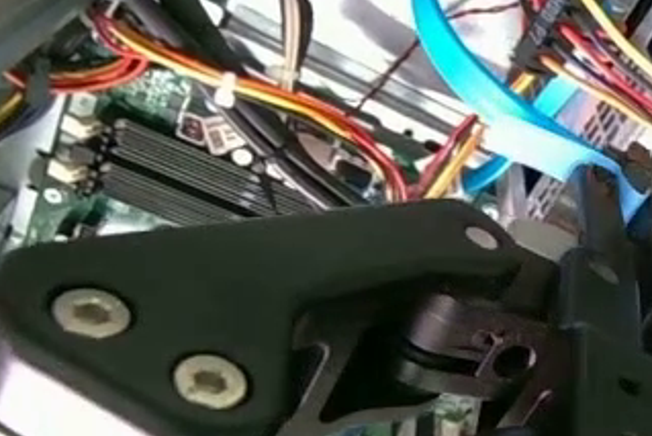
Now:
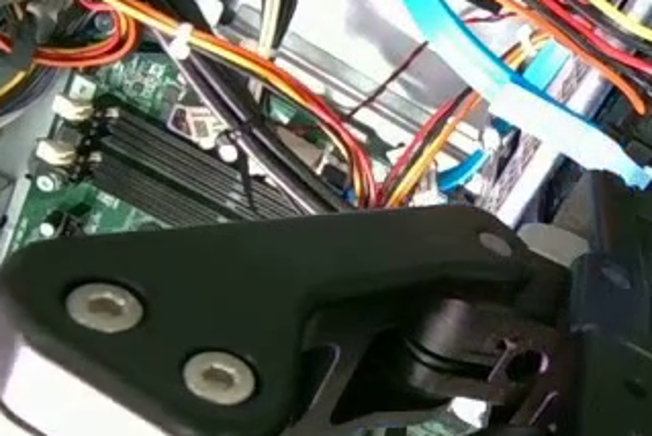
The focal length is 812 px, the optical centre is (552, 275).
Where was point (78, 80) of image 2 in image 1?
[79, 94]
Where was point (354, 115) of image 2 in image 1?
[361, 107]
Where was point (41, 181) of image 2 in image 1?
[49, 193]
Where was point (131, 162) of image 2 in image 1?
[141, 170]
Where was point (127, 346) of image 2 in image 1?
on the gripper
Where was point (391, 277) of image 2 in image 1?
on the gripper
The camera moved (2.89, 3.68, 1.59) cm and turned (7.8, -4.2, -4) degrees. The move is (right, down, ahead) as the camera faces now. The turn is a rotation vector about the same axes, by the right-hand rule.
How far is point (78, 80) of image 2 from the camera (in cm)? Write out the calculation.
Same point in image 1: (79, 94)
Lens distortion: small
Without the rotation = (79, 94) rotated by (-7.8, 4.2, 4) degrees = (174, 183)
Parallax in y = 183 - 80 = 103 px
Pixels from centre = 183 - 275 = -92 px
Depth = (focal length * move down - pixels from centre * move ahead) / parallax = (812 * 3.68 - (-92) * 1.59) / 103 = (2988.16 - (-146.28)) / 103 = 3134.44 / 103 = 30.4 cm
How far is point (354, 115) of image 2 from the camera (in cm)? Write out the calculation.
Same point in image 1: (361, 107)
Lens distortion: small
Without the rotation = (361, 107) rotated by (-7.8, 4.2, 4) degrees = (434, 211)
Parallax in y = 211 - 115 = 96 px
Pixels from centre = 211 - 275 = -64 px
Depth = (focal length * move down - pixels from centre * move ahead) / parallax = (812 * 3.68 - (-64) * 1.59) / 96 = (2988.16 - (-101.76)) / 96 = 3089.92 / 96 = 32.2 cm
